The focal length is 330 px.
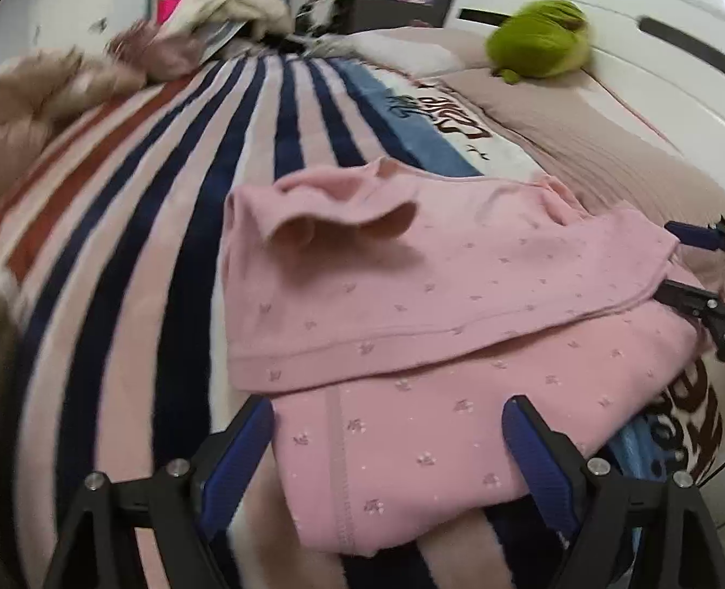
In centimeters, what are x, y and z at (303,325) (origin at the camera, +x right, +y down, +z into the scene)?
(-2.6, 1.3, 14.4)

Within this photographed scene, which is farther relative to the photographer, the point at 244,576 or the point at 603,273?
the point at 603,273

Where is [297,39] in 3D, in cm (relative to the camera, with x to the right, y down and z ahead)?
(-25.4, -92.3, 92.3)

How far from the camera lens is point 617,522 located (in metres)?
0.04

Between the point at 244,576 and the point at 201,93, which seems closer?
the point at 244,576

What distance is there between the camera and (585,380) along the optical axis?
11.9cm

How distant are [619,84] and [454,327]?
34.18 inches

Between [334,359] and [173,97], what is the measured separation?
0.75 meters

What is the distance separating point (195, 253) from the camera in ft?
0.70

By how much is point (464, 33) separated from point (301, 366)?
1.20 m

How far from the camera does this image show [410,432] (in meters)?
0.11

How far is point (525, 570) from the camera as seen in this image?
0.10m

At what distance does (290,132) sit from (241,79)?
45.1cm

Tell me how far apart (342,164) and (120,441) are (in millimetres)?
311

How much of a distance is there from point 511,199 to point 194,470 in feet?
1.05

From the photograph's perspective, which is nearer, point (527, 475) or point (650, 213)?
point (527, 475)

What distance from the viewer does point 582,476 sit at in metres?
0.06

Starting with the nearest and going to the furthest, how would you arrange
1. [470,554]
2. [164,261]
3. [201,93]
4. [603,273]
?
1. [470,554]
2. [603,273]
3. [164,261]
4. [201,93]

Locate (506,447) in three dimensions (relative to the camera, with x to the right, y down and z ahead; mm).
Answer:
(51, 55, 102)

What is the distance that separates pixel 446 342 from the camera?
134 millimetres

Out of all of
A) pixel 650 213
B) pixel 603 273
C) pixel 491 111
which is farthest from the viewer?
pixel 491 111

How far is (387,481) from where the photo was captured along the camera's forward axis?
0.318 ft

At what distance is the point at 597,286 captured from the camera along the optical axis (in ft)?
0.52
